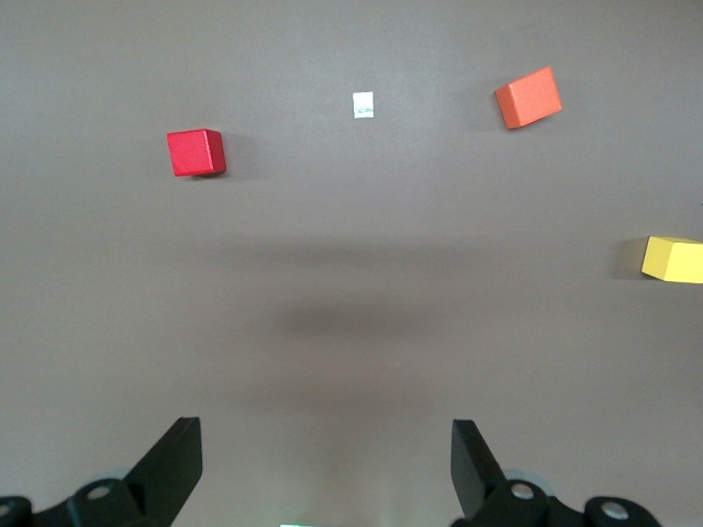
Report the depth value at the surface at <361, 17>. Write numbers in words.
forty-nine centimetres

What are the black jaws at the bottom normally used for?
Gripping and picking up objects

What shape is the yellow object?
A cube-like block

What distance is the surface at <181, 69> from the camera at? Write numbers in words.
fifty-one centimetres

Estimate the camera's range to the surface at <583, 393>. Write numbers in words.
sixty-one centimetres

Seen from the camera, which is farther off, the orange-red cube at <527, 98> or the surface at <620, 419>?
the surface at <620, 419>

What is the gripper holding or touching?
The gripper isn't visibly holding or touching anything.

